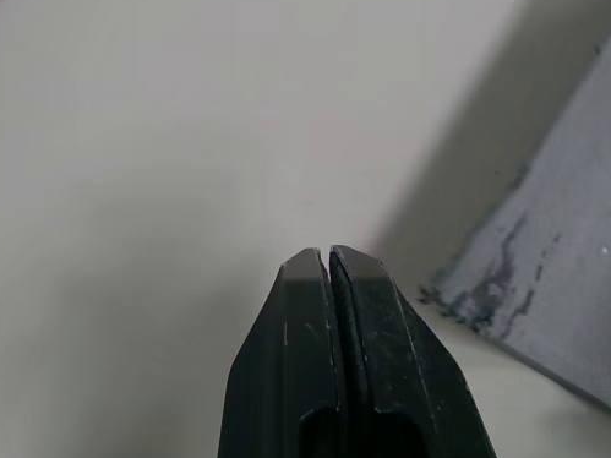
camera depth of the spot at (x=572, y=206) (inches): 5.6
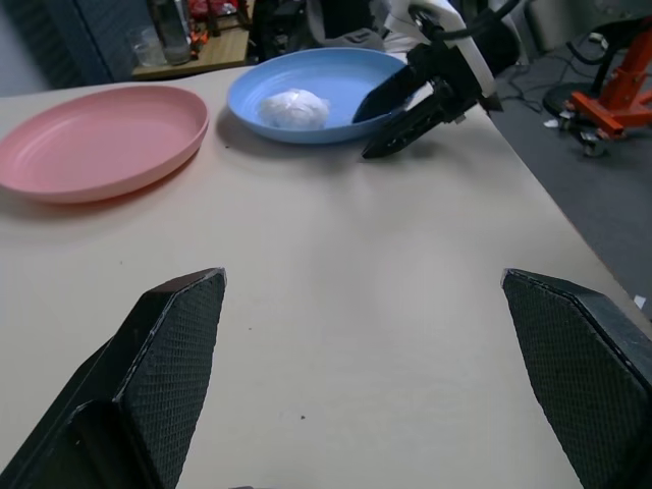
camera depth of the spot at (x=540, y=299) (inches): 3.4
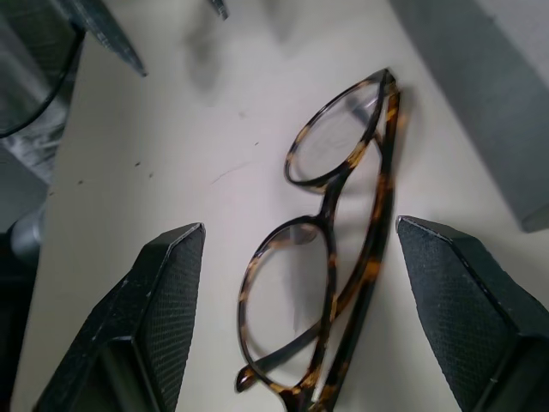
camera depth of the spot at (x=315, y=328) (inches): 4.7
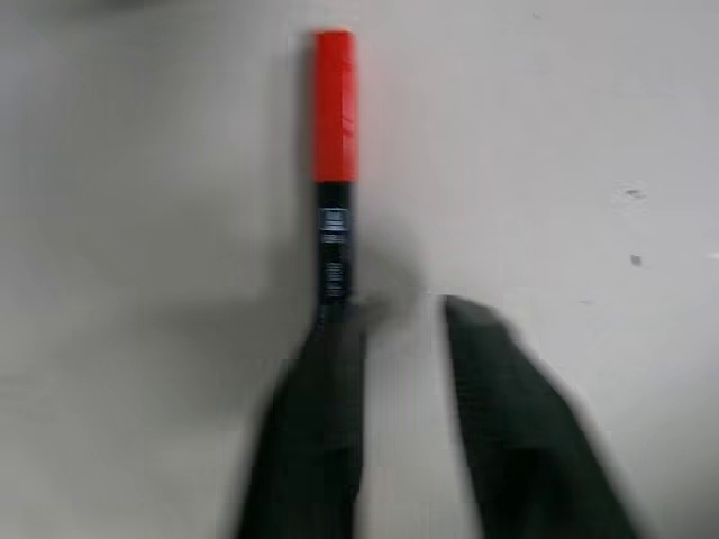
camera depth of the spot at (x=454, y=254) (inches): 4.5
